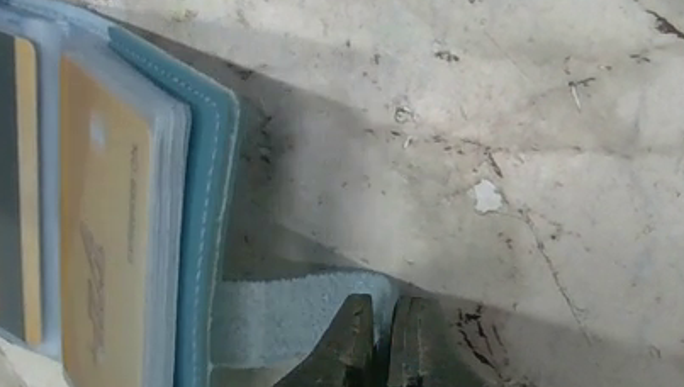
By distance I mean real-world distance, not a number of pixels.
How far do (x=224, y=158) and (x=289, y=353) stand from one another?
0.172ft

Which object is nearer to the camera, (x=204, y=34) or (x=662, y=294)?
(x=662, y=294)

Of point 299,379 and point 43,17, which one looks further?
point 43,17

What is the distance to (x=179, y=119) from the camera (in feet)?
0.441

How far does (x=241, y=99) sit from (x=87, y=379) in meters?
0.079

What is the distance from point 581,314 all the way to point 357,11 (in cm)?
7.1

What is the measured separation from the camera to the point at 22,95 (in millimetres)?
186

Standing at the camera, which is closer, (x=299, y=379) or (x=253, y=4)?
(x=299, y=379)

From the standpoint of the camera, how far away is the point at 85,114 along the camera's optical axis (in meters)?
0.165

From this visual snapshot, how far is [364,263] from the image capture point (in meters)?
0.156

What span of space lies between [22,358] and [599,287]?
18.5cm

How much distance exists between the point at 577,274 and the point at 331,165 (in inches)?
2.17

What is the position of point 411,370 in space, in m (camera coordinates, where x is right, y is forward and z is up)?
(0.010, 0.100, -0.024)

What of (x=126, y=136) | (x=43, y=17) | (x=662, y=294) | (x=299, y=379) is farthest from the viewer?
(x=43, y=17)

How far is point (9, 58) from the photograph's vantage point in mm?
186

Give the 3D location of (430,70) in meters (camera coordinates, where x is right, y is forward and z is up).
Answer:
(0.017, 0.137, 0.023)

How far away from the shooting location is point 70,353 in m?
0.195

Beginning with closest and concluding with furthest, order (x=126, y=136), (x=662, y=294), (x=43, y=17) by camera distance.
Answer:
(x=662, y=294) < (x=126, y=136) < (x=43, y=17)

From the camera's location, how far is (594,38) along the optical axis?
0.391ft

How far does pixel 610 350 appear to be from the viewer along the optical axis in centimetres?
13.0

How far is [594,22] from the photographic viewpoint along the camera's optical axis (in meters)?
0.119

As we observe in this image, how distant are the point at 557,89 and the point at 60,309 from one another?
0.141 metres

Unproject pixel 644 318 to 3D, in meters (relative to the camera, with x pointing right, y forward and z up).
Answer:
(0.054, 0.125, -0.022)
